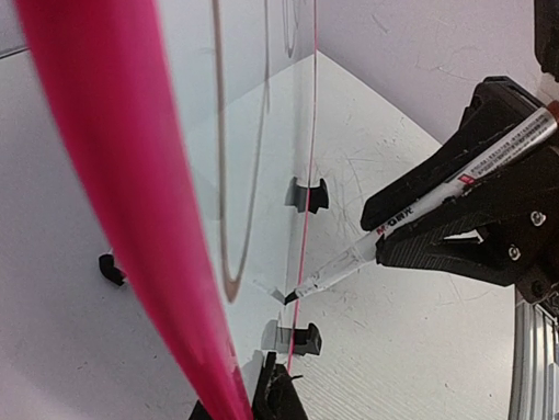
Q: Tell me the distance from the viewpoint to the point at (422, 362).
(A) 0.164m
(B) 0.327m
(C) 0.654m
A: B
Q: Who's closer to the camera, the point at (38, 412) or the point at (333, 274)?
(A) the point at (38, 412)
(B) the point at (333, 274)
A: B
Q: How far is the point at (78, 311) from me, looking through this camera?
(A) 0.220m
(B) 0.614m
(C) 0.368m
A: A
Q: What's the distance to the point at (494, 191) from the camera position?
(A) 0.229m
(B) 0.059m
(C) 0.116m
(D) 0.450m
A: C
